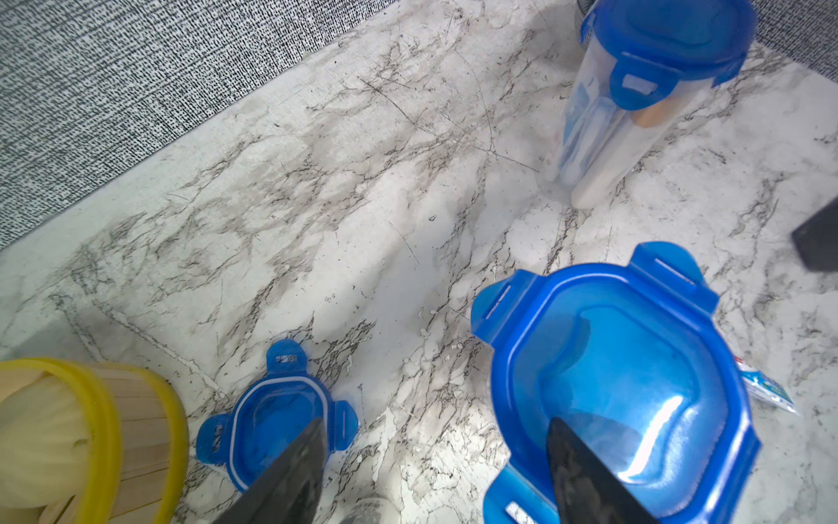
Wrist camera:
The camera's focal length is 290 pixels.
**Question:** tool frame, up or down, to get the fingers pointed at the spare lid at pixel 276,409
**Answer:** Move down.

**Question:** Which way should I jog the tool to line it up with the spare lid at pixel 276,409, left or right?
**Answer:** For the spare lid at pixel 276,409, it's left.

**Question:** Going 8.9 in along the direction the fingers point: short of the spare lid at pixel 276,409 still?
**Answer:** No.

